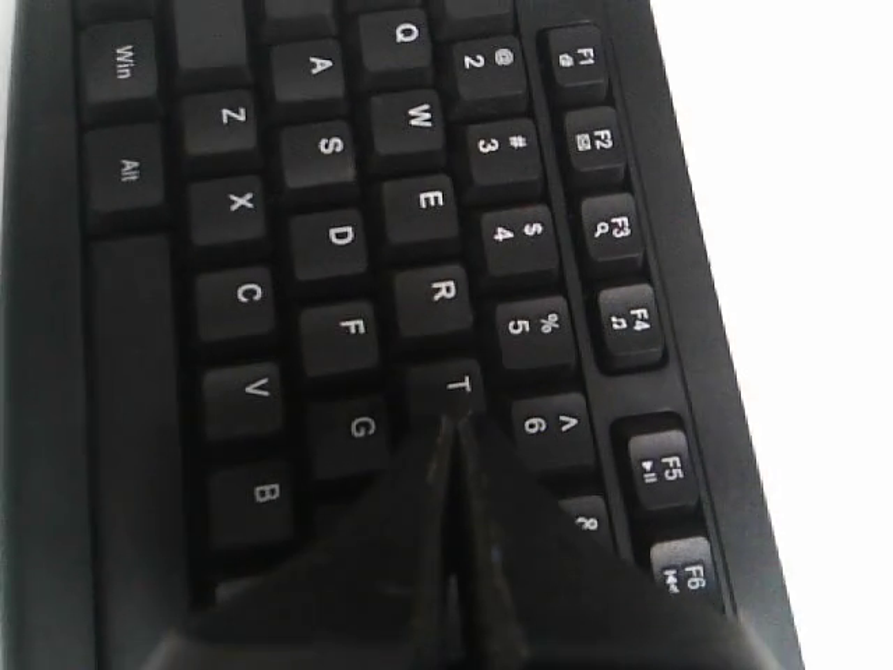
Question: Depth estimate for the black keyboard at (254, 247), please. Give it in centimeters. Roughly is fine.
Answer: 14

